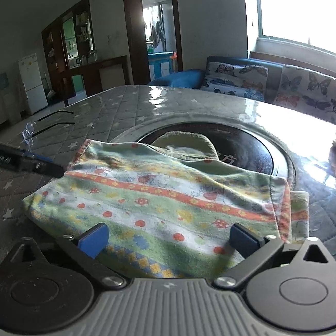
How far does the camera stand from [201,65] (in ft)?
6.300

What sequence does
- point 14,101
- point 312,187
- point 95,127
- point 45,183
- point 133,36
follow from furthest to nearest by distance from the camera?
point 14,101
point 133,36
point 95,127
point 45,183
point 312,187

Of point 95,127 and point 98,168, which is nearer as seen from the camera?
point 98,168

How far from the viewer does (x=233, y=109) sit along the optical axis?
0.439m

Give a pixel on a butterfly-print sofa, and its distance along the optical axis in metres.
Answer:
(272, 80), 1.438 metres

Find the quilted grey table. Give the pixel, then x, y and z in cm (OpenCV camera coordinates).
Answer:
(123,109), at (-12.4, -16.3, 50.3)

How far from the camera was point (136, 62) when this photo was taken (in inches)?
98.80

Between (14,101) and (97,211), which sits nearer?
(97,211)

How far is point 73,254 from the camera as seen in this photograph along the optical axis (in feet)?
0.221

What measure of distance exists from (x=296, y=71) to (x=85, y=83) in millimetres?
3028

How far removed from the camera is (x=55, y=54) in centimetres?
338.1

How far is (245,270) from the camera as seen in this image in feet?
0.192

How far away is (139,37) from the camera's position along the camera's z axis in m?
2.311

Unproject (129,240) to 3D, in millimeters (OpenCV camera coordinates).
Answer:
(-33, 61, 151)

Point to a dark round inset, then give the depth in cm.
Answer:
[254, 153], 28.4 cm

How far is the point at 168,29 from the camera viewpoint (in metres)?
3.402

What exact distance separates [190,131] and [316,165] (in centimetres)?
23.4

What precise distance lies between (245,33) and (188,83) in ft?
2.853

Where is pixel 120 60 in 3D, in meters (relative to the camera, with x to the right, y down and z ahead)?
(-0.703, -1.593, 2.463)

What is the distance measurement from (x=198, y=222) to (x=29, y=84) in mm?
4775
